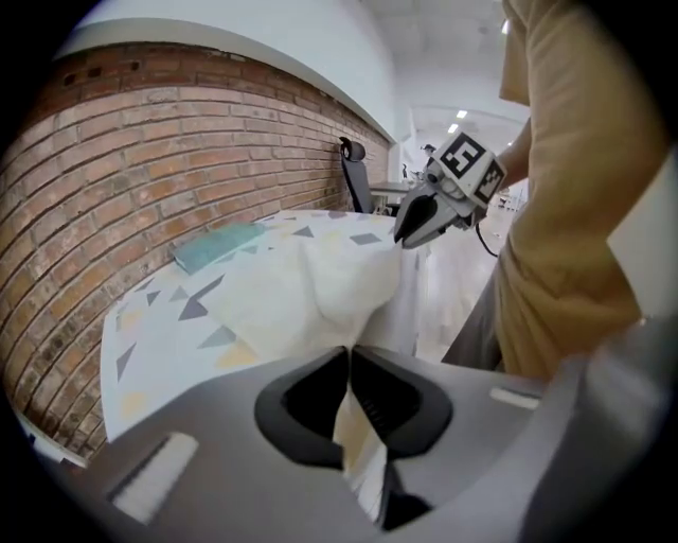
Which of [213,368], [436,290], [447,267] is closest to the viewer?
[213,368]

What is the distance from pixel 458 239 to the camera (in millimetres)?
2256

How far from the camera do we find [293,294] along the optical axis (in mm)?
230

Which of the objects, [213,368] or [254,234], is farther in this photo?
[254,234]

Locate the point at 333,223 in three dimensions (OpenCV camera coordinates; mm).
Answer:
(-23, -152, 503)

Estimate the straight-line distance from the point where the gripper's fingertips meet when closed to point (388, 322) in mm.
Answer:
81

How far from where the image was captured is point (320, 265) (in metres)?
0.289

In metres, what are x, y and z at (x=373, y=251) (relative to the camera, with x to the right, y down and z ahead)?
(0.069, -0.038, 0.324)

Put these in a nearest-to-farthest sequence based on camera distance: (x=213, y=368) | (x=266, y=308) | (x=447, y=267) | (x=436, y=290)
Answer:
(x=213, y=368) < (x=266, y=308) < (x=436, y=290) < (x=447, y=267)

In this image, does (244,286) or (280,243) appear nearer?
(244,286)

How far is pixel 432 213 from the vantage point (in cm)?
22.0

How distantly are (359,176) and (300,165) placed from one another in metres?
0.495

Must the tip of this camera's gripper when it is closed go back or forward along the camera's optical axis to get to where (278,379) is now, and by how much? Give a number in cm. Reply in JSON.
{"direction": "back", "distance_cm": 4.5}

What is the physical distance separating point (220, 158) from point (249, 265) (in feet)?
1.415

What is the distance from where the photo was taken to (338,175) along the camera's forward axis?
108.7 centimetres

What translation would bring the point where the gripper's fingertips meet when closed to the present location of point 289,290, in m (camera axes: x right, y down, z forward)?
(-0.086, -0.023, 0.128)

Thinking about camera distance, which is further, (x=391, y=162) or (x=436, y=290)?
(x=391, y=162)

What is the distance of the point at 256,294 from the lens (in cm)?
23.2

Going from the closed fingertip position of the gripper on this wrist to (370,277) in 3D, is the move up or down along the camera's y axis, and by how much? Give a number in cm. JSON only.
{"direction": "up", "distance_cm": 4.2}

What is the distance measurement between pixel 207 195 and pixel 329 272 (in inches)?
19.56

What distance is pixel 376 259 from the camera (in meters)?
0.299

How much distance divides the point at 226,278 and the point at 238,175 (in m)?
0.442

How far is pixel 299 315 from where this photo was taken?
193 millimetres

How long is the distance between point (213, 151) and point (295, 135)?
0.435 meters

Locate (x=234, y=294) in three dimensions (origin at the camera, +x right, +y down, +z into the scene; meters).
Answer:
(-0.174, 0.040, 0.233)

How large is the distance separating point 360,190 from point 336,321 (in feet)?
3.487

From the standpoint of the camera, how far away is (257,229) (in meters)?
0.446
